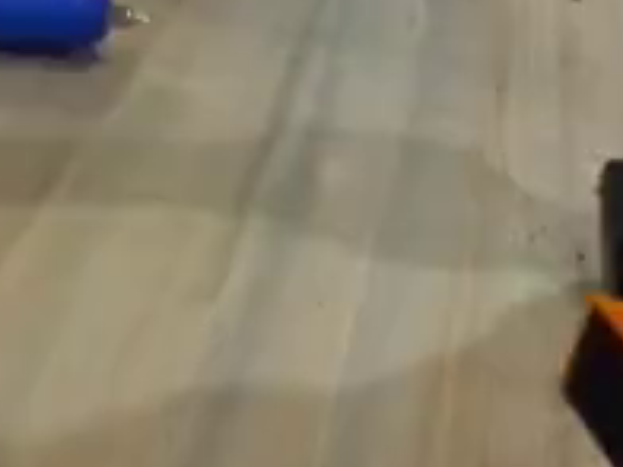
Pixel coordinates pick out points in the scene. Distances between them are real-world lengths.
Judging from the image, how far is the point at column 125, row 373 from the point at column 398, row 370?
I get 10.6 cm.
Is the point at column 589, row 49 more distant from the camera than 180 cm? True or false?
False
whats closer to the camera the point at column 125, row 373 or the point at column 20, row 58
The point at column 125, row 373, it seems.
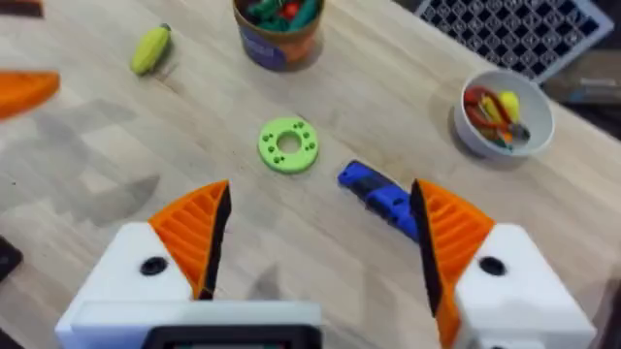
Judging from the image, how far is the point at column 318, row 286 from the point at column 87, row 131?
I get 39.8 cm.
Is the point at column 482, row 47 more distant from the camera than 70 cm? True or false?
True
